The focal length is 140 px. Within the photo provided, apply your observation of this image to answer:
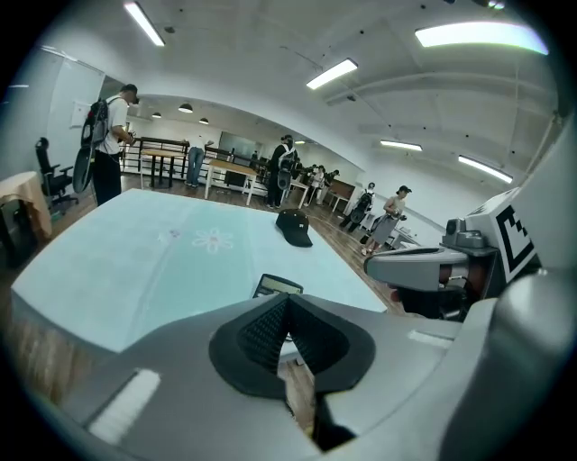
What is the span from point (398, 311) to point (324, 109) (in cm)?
497.6

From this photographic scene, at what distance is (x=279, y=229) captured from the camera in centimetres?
71.4

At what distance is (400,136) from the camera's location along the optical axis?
2.80 metres

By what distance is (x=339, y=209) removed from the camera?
582.3 cm

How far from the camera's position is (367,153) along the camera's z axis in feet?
14.19

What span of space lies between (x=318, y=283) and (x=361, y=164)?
5516mm

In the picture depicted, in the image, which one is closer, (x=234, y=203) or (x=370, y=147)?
(x=234, y=203)

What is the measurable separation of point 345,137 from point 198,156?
14.197 ft

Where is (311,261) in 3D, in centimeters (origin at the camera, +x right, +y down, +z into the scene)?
(9.9, 13.9, 54.2)

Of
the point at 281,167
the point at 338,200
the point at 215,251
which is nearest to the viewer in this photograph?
the point at 215,251

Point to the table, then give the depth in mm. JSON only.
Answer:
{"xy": [180, 252], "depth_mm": 347}

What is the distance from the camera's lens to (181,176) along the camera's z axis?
2898 mm

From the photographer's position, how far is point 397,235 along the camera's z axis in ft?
12.07

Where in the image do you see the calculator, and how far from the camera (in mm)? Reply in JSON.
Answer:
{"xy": [277, 286], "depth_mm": 325}

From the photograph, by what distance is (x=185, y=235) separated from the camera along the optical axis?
1.365 ft

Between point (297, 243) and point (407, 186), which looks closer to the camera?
point (297, 243)

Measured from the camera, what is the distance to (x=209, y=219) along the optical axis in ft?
1.86

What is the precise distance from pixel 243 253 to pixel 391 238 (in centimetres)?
495.6

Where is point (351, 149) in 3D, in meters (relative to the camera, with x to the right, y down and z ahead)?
(2.214, -2.704, 4.086)
